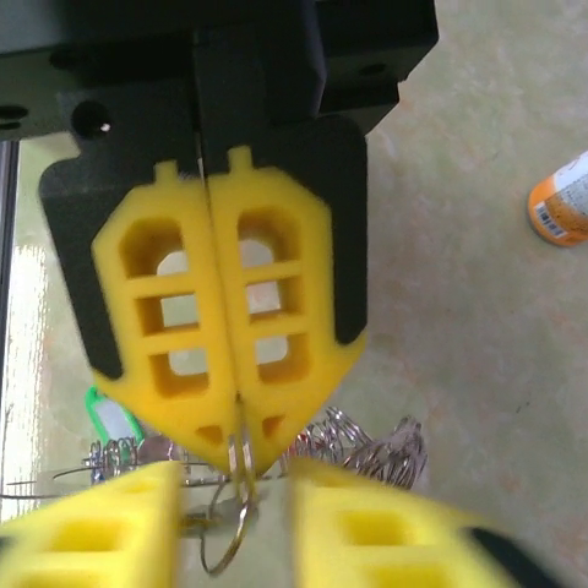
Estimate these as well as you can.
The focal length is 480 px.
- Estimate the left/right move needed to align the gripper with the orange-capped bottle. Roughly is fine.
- 23 centimeters to the right
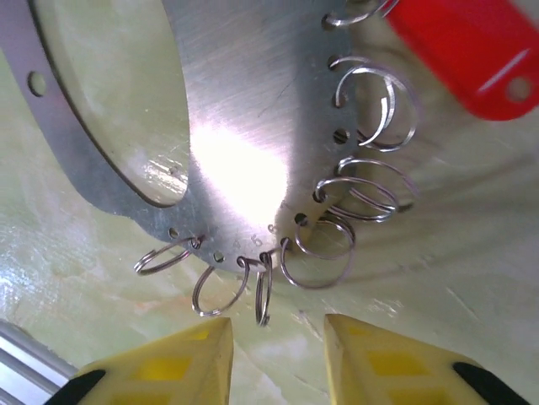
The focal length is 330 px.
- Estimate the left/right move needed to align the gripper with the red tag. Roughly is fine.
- 5 centimeters to the right
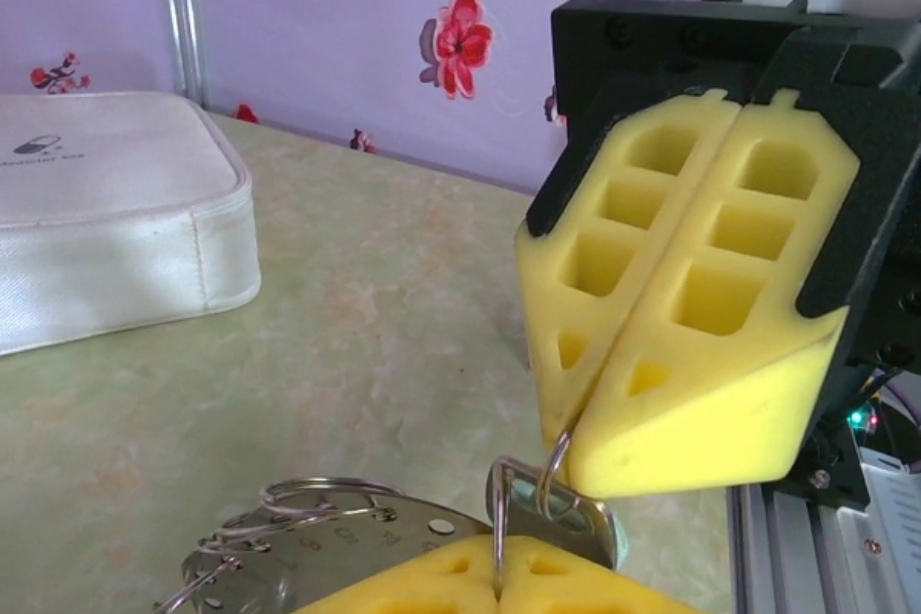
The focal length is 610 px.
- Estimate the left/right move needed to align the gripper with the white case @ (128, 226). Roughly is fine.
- 24 centimeters to the left
